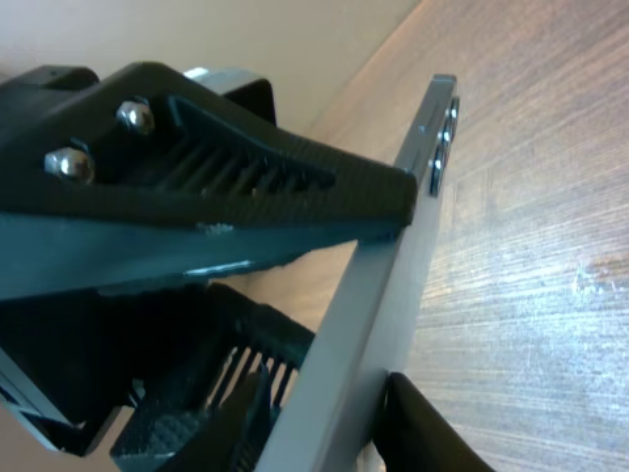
[INFO] depth of the spot at pixel (363, 89) (millimeters): 612
[INFO] range the spot at pixel (34, 144) to the spot at pixel (628, 156) (millimeters): 262
[INFO] the spot at pixel (492, 411) distance from viewpoint (millimeters): 251
[INFO] depth of the spot at pixel (136, 152) (millimeters): 87
